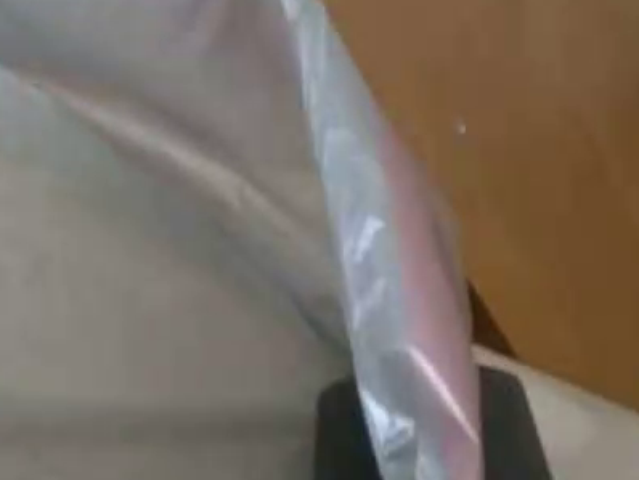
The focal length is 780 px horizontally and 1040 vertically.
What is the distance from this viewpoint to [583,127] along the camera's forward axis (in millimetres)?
448

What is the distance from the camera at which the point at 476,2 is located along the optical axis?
38.0 centimetres

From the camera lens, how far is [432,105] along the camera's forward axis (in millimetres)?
342

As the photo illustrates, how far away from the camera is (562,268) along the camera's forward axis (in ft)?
1.343

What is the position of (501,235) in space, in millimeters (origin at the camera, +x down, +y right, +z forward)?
(-2, 87, 370)

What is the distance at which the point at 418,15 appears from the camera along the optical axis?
34.3 cm

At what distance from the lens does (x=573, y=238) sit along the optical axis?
1.387 ft

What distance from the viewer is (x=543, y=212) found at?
40.2 cm

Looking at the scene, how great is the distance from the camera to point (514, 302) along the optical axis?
372mm

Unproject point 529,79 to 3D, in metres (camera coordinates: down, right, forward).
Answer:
(-0.063, 0.110, 0.409)

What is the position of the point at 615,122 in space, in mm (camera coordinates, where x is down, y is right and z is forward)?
(-55, 186, 484)

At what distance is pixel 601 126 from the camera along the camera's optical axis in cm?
46.8
